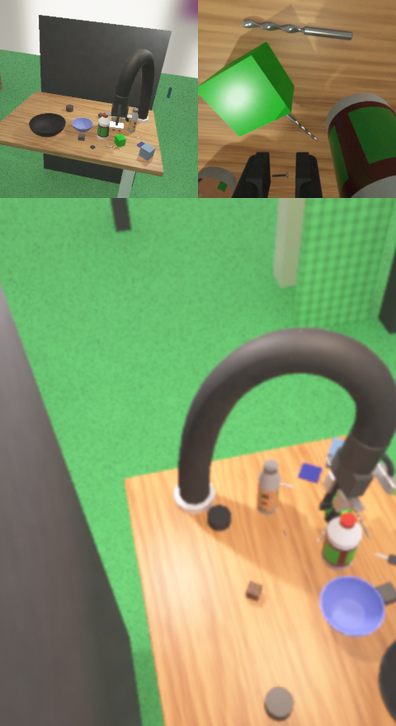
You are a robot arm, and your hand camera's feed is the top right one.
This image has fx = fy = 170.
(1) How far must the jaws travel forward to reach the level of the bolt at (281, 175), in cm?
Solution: Something like 6.8 centimetres.
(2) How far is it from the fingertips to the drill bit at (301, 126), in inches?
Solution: About 2.2 inches.
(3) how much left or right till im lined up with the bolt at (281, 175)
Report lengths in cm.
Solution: 1.1 centimetres left, roughly.
